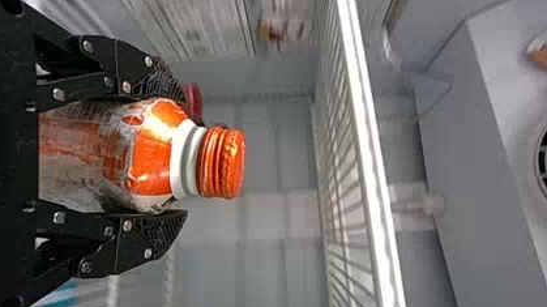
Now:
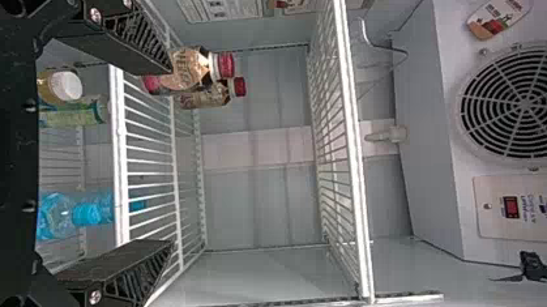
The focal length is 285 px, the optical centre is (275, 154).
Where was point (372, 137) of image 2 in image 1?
[398, 207]
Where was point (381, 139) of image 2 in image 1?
[410, 209]
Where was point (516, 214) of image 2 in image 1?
out of view
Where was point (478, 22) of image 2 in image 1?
[544, 49]
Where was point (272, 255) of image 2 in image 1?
out of view
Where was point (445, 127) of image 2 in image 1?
[512, 196]
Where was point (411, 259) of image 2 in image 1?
out of view
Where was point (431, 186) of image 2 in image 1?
[496, 284]
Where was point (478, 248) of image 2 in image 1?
out of view
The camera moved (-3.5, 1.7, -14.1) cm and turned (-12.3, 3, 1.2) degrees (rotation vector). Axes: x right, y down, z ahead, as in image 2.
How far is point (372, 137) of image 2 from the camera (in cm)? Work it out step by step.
Match in image 1: (398, 207)
Lens distortion: small
Without the rotation = (398, 207) rotated by (12.3, -3, -1.2) degrees = (379, 142)
Shift in x = 379 - 372 = 7 px, too small to triangulate
Depth ≈ 65.1 cm
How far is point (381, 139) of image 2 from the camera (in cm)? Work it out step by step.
Match in image 1: (410, 209)
Lens distortion: small
Without the rotation = (410, 209) rotated by (12.3, -3, -1.2) degrees = (391, 144)
Shift in x = 391 - 381 = 10 px
Pixels from centre = 391 - 275 = 116 px
Depth = (focal length × move right - pixels from centre × move ahead) / shift = (285 × (-3.5) - 116 × (-14.1)) / 10 = (-997.5 - (-1635.6)) / 10 = 638.1 / 10 = 63.8 cm
